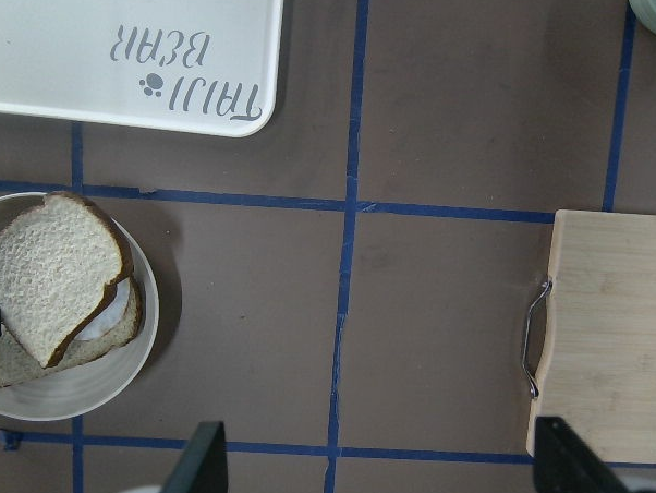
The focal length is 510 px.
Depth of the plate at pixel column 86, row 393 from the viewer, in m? 0.468
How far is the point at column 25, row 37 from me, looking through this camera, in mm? 438
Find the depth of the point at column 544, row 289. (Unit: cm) 46.3
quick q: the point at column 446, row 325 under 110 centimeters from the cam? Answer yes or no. Yes.
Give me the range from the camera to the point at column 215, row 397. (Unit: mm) 485
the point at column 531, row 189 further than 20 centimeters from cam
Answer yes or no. Yes.
